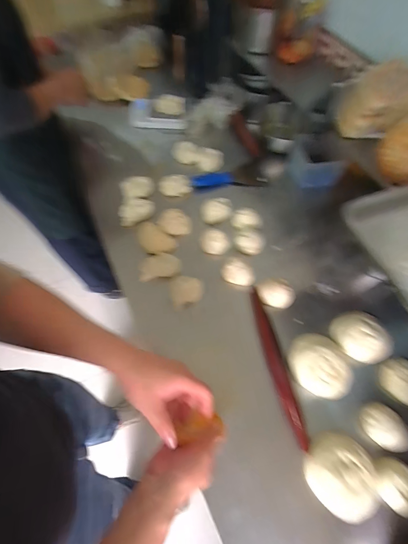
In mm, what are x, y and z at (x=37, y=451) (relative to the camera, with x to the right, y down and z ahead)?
(-236, 254, 385)

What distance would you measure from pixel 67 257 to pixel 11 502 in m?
1.162

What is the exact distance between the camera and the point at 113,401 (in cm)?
128.9

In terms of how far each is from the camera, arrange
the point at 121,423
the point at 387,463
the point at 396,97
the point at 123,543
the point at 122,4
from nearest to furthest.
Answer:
the point at 123,543 → the point at 387,463 → the point at 396,97 → the point at 121,423 → the point at 122,4

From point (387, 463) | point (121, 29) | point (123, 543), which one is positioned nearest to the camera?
point (123, 543)

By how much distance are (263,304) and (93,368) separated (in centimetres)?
104.5

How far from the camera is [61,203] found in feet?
2.950

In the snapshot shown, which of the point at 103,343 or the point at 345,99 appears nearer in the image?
the point at 103,343

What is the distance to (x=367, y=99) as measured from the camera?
1.828 feet

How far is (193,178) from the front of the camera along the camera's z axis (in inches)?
32.59

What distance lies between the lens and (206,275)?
682 mm

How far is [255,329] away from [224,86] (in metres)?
0.796

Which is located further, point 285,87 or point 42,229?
point 42,229

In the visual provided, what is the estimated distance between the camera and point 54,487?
1.221ft

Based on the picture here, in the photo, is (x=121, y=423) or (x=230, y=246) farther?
(x=121, y=423)

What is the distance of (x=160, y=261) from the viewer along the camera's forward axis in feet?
2.270

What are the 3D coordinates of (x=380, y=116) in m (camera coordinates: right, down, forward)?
(0.373, -0.329, 0.574)

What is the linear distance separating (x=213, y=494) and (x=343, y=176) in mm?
868

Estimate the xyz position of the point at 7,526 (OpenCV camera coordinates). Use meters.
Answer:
(-0.239, 0.310, 0.331)

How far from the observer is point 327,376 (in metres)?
0.550

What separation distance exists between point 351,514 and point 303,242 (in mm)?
564

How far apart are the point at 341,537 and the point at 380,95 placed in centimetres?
82.8

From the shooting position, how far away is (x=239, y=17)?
2.857 ft
